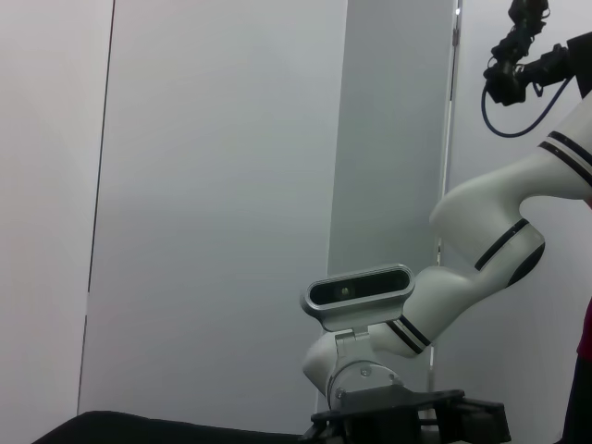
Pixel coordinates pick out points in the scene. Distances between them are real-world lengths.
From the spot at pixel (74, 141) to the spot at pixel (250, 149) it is 26.2 cm.
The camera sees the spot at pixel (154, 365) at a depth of 88.5 cm.
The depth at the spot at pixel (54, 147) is 78.7 cm.
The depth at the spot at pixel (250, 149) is 90.7 cm.
